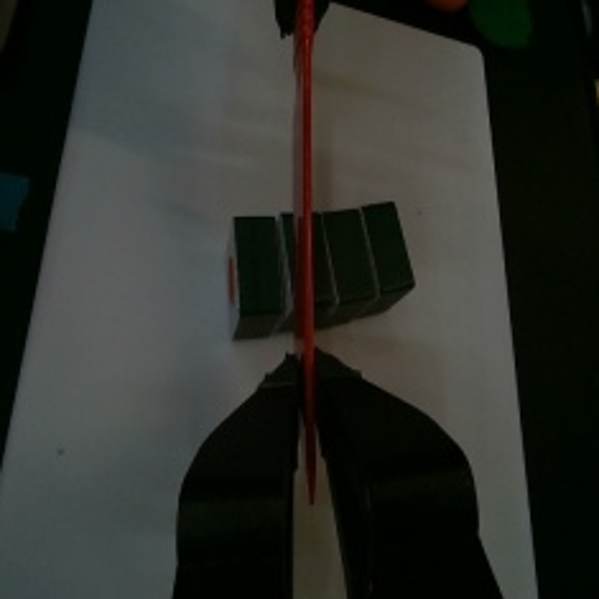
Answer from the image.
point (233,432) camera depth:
8.7 cm
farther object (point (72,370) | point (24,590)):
point (72,370)
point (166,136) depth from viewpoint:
22.2 cm
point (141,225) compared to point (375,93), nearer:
point (141,225)
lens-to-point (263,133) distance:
23.5 cm
